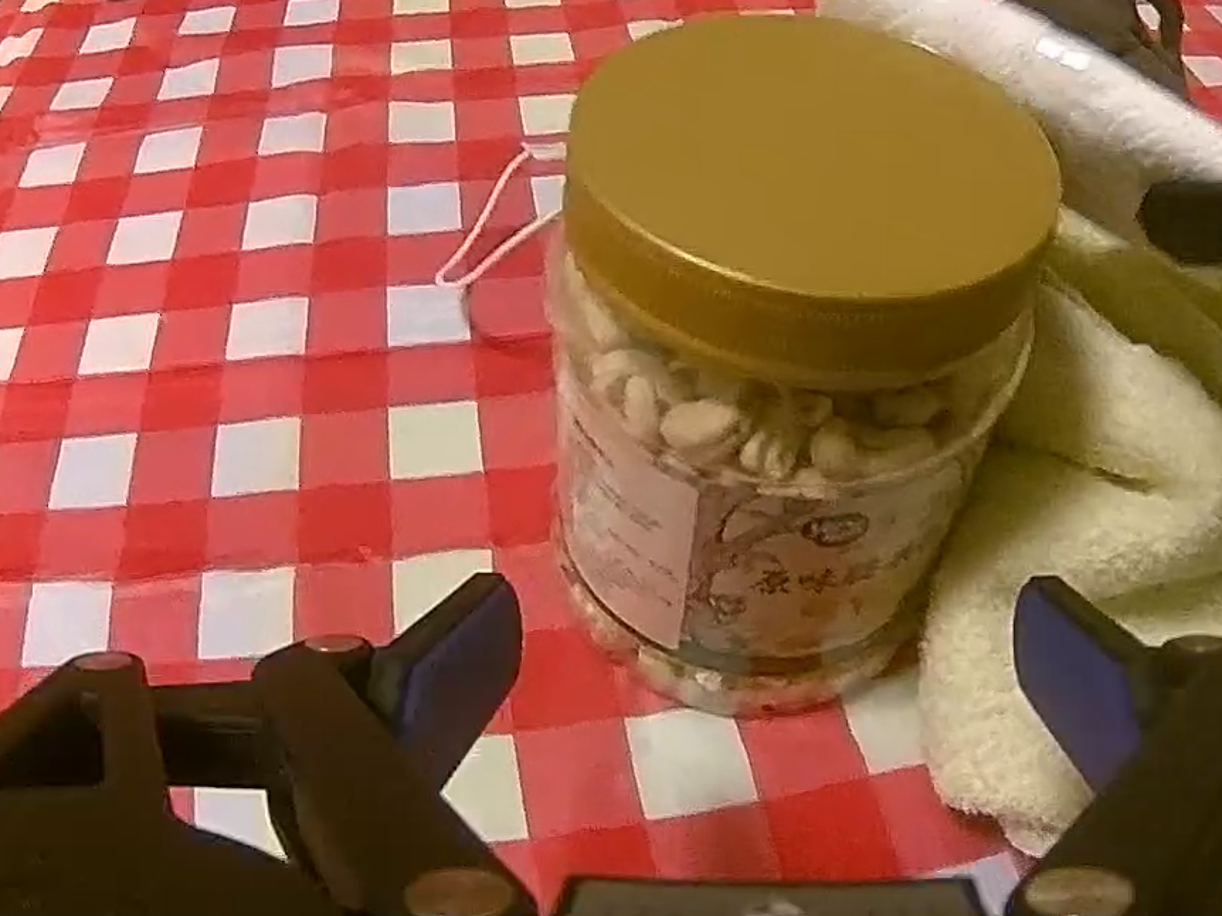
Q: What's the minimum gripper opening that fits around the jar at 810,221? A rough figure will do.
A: 9 cm
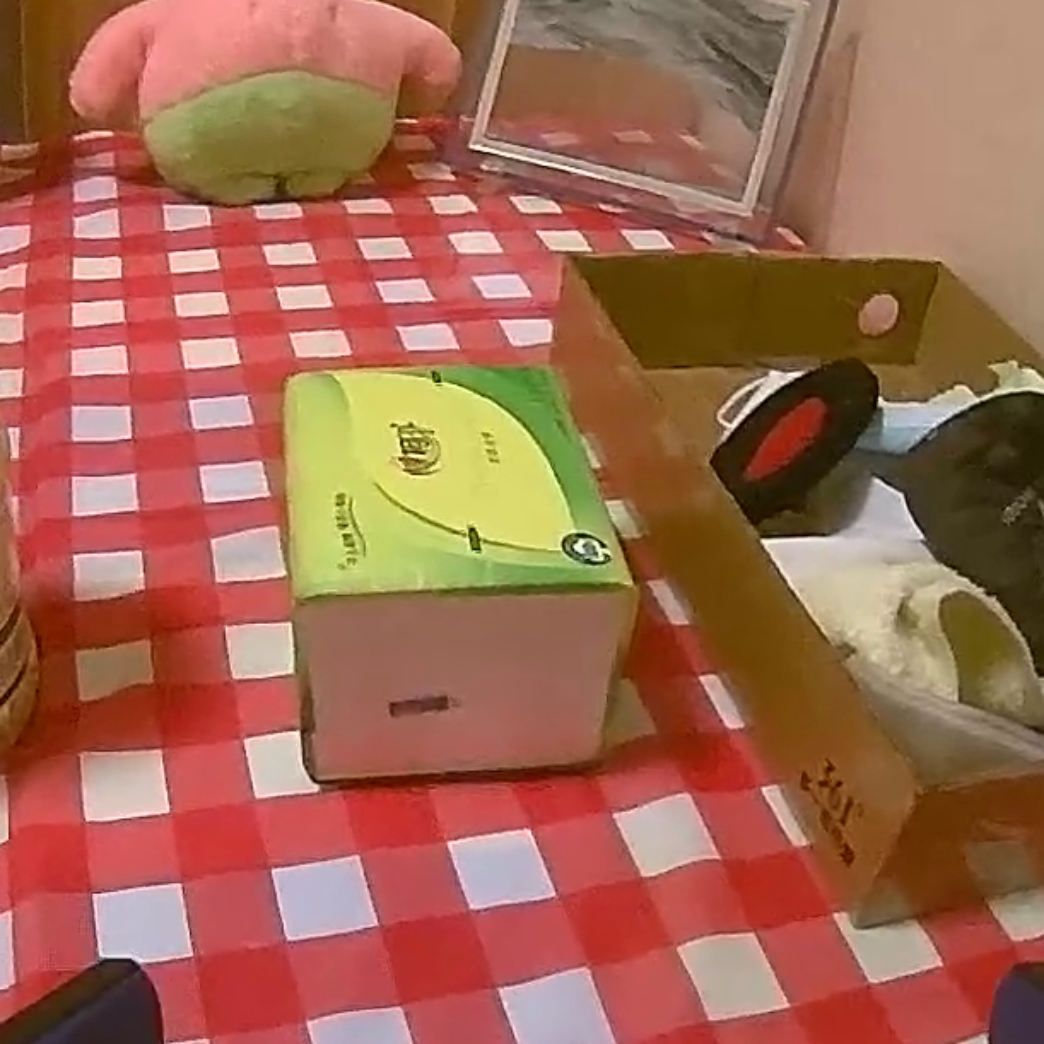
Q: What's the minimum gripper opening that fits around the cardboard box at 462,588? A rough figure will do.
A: 9 cm
